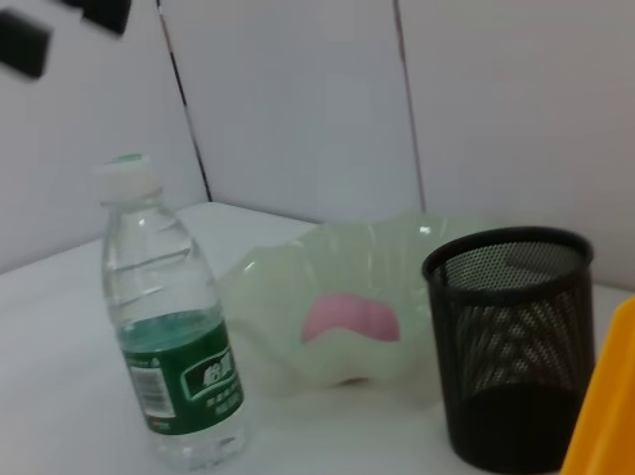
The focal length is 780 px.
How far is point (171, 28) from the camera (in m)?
0.92
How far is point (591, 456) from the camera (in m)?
0.29
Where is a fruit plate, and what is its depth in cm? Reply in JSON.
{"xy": [371, 260], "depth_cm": 62.5}
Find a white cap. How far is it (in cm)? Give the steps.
Position in the image: (128, 179)
Endpoints: (98, 188), (152, 170)
Size in the image = sqrt((152 - 98)^2 + (188 - 170)^2) = 57 px
True size ≈ 2.8 cm
Distance from the camera = focal length * true size / size in the image = 780 * 2.8 / 57 = 38.3 cm
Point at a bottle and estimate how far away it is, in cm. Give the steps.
Position in the image: (160, 283)
Endpoints: (125, 157), (205, 467)
Size in the image = sqrt((205 - 125)^2 + (467 - 157)^2) = 320 px
True size ≈ 17.8 cm
Distance from the camera = focal length * true size / size in the image = 780 * 17.8 / 320 = 43.4 cm
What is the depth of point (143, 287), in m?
0.41
